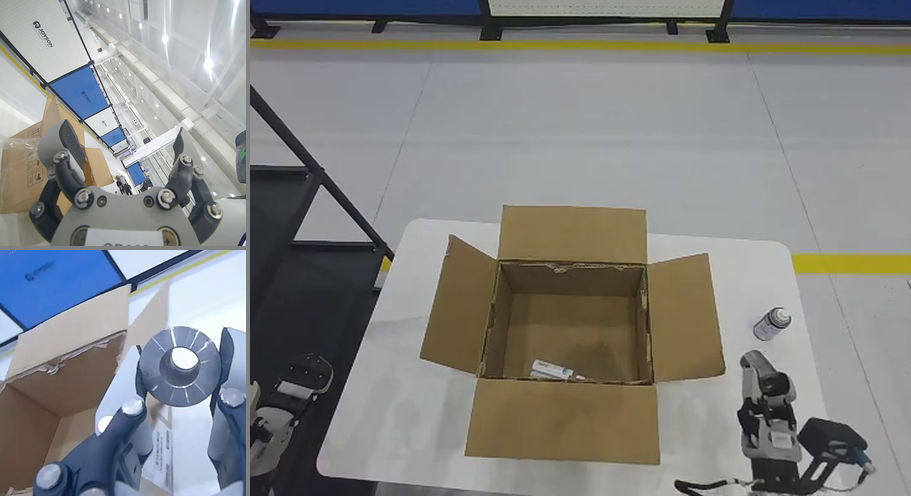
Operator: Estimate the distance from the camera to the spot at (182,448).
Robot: about 0.39 meters
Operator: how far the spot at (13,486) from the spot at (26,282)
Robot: about 2.72 meters
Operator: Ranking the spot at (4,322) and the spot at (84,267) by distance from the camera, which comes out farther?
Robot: the spot at (4,322)
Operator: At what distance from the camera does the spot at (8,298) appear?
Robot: about 3.01 meters
